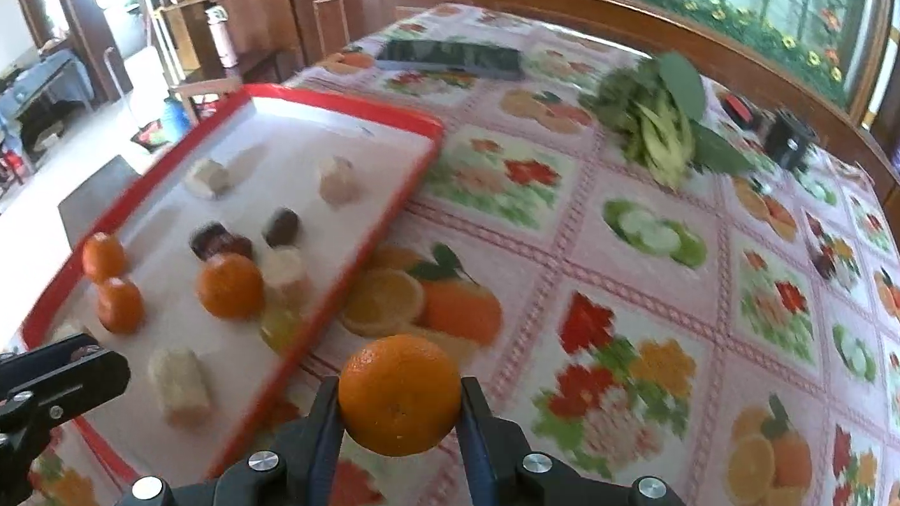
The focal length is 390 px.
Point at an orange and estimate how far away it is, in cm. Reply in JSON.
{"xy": [398, 396], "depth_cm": 9.8}
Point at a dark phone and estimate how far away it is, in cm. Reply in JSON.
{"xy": [480, 59], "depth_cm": 37.3}
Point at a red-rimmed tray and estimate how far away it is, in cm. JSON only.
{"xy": [271, 131], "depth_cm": 31.6}
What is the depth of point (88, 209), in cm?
77.2
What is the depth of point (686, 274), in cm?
20.5
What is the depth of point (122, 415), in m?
0.177
